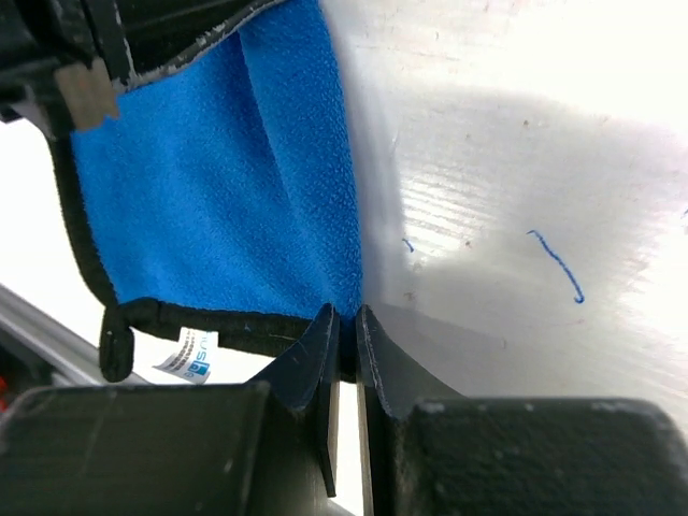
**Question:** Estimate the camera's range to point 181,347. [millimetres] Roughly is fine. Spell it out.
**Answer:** one hundred eighty-four millimetres

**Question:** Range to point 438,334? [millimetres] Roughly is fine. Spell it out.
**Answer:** one hundred forty-one millimetres

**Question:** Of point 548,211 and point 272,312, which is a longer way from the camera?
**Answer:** point 272,312

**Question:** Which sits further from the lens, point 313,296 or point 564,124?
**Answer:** point 313,296

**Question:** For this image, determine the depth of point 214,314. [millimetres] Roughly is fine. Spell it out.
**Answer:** one hundred seventy-three millimetres

